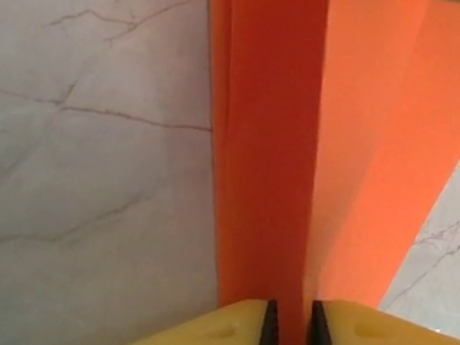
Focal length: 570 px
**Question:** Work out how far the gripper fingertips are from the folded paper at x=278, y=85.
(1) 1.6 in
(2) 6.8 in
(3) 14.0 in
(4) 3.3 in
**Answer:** (1)

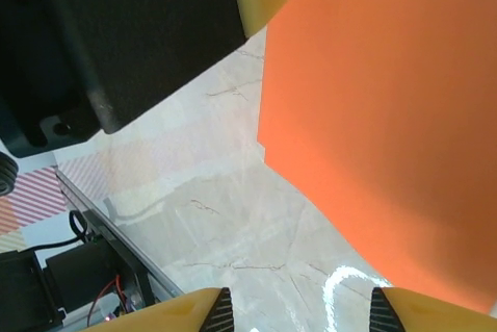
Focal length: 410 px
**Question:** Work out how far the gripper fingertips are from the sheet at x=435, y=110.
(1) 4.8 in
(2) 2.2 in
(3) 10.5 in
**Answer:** (2)

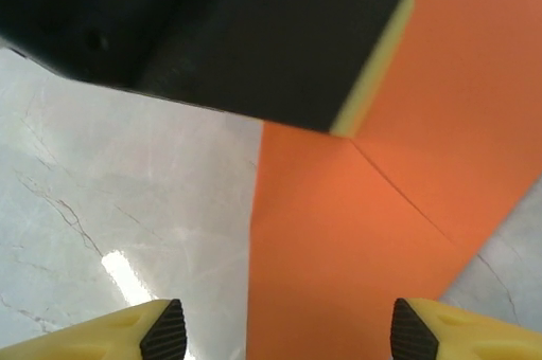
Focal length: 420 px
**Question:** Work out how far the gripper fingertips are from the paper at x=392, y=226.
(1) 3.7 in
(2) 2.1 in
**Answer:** (2)

